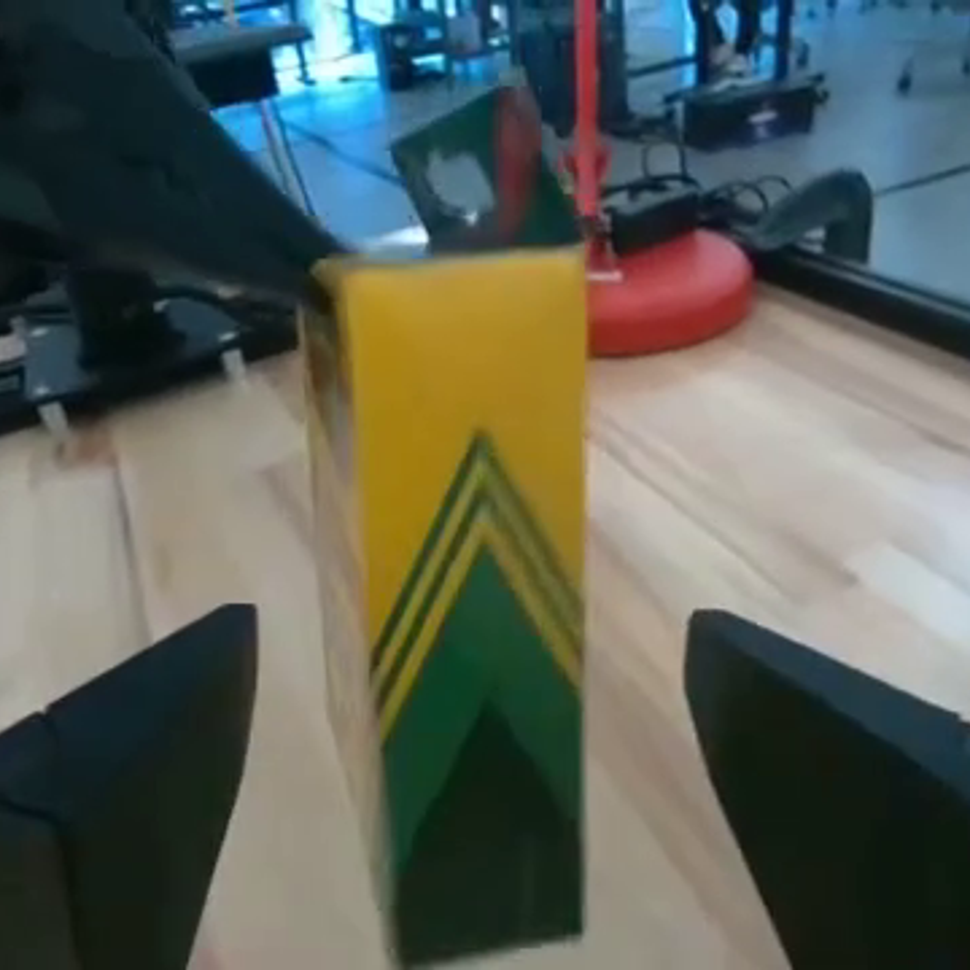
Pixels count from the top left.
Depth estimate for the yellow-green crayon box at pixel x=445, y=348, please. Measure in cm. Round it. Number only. 10
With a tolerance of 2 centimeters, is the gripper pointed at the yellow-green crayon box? No
